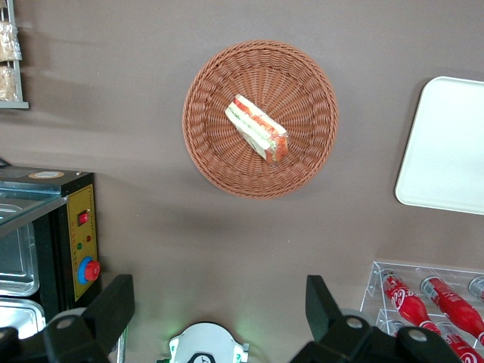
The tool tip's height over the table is 18.7 inches.
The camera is 24.4 inches above the table.
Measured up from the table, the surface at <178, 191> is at 0.0 inches.
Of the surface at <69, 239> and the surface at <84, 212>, the surface at <84, 212> is lower.
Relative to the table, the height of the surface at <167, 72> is 0.0 inches.
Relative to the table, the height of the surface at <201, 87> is 1.7 inches.
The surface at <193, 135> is 1.8 inches above the table.
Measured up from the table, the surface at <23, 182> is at 4.6 inches.
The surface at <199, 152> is 1.7 inches above the table.
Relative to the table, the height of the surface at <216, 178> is 2.2 inches.
